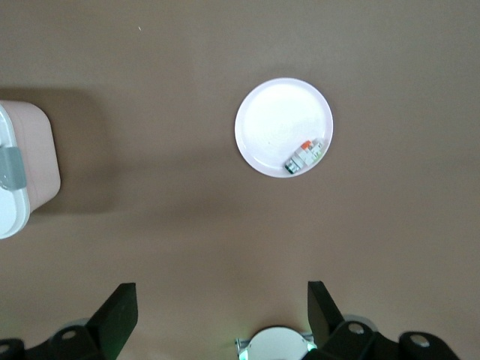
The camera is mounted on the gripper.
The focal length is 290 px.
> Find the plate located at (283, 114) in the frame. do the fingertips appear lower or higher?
Lower.
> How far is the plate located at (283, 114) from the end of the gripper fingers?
44.9 cm.
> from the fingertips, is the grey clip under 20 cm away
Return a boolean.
False
